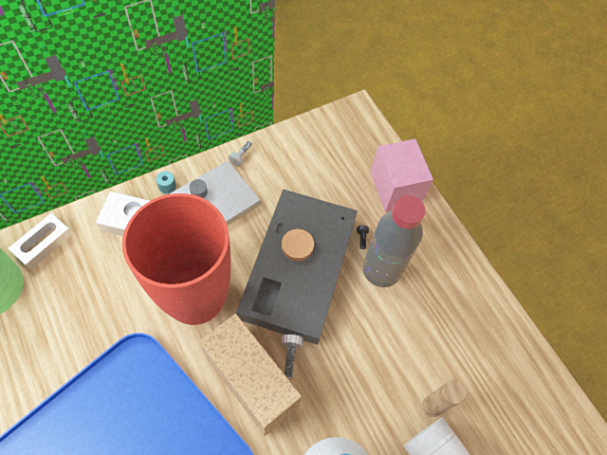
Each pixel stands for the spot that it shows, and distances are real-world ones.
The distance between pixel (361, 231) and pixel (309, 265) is 0.085 m.
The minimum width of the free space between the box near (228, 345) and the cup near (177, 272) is 0.020 m.
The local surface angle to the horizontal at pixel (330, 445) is 63°.
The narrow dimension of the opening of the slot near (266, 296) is 0.022 m.
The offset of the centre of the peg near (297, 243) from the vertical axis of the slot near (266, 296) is 0.071 m.
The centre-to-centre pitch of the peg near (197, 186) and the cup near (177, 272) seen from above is 0.132 m.
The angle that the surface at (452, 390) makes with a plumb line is 90°.
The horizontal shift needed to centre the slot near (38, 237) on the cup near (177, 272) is 0.194 m.
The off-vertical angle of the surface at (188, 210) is 1°.
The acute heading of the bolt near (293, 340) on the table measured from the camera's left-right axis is 84°.
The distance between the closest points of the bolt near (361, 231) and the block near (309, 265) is 0.005 m.
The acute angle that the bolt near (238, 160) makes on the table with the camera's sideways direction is 57°.
